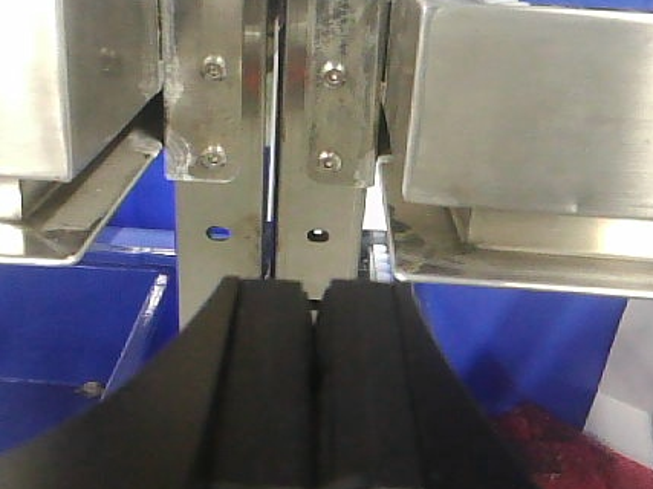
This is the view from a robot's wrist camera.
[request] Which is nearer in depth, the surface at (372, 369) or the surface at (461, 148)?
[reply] The surface at (372, 369)
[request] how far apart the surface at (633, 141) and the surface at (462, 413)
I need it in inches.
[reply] 7.8 in
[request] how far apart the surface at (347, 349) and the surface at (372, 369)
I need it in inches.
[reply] 0.2 in
